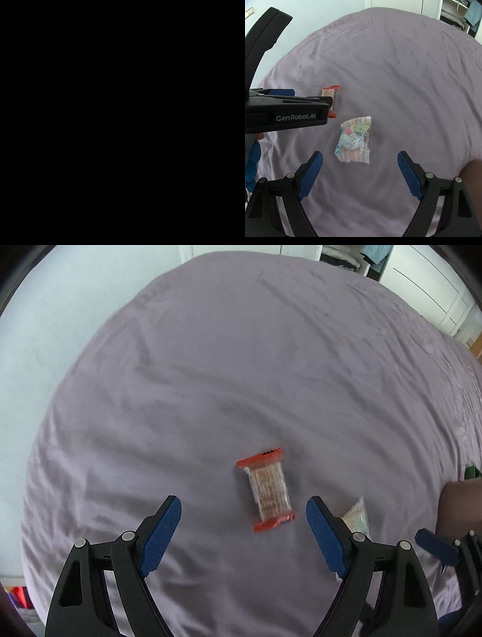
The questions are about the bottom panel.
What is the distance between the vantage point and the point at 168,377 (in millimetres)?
173

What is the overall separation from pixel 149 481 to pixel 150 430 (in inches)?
1.86

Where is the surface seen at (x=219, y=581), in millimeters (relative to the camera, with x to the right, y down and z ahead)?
(-18, 102, 115)

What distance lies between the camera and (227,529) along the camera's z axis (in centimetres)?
13.0

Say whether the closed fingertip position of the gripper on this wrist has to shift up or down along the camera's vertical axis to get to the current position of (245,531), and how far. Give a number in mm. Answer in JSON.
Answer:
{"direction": "down", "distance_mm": 28}

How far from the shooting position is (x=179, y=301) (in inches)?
9.39

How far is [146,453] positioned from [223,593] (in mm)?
133

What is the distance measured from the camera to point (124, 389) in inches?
6.65

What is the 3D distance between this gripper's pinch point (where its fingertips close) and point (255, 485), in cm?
1.3

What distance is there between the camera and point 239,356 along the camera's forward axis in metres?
0.18

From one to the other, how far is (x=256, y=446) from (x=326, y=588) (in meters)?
0.14

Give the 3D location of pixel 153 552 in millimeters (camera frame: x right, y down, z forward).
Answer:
(-40, 47, 67)

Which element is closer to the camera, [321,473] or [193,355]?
[321,473]

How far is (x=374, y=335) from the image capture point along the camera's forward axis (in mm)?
227

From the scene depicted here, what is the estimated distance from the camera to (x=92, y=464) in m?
0.14

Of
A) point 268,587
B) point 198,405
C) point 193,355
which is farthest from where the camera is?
point 193,355

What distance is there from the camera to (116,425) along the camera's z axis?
155 mm

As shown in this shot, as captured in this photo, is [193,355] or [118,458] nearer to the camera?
[118,458]

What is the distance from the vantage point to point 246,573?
0.12m

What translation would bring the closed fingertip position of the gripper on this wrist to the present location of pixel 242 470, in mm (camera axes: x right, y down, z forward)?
(0, -18, 14)

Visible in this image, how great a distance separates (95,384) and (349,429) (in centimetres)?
30.5

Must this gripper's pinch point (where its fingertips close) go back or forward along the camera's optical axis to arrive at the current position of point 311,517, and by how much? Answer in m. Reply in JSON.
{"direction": "back", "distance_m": 0.033}

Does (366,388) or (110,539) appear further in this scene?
(366,388)

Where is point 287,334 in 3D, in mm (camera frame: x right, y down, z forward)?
(58, -148, 203)

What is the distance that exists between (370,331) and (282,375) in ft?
0.82

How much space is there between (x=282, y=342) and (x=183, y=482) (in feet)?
0.62

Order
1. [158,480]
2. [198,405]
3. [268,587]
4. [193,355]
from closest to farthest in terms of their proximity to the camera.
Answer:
[268,587] → [158,480] → [198,405] → [193,355]
